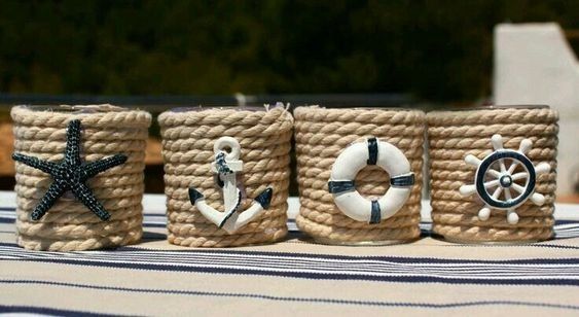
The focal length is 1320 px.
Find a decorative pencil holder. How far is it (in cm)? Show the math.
Pixel: (78, 176)
Edge pixels: (70, 250), (86, 106)
Apparent span = √((86 - 70)² + (250 - 106)²) = 145 px
Physical span ≈ 8.3 cm
Depth = focal length × physical span / apparent span = 1320 × 8.3 / 145 = 75.6 cm
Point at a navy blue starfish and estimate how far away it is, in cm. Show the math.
Pixel: (71, 175)
Edge pixels: (31, 214), (122, 154)
Apparent span = √((122 - 31)² + (214 - 154)²) = 109 px
Physical span ≈ 6.2 cm
Depth = focal length × physical span / apparent span = 1320 × 6.2 / 109 = 75.1 cm
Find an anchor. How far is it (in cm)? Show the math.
Pixel: (229, 189)
Edge pixels: (222, 137), (236, 231)
Apparent span = √((236 - 222)² + (231 - 137)²) = 95 px
Physical span ≈ 5.5 cm
Depth = focal length × physical span / apparent span = 1320 × 5.5 / 95 = 76.4 cm
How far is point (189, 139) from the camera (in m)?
0.769
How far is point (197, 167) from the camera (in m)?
0.770
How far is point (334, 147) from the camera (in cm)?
77.0
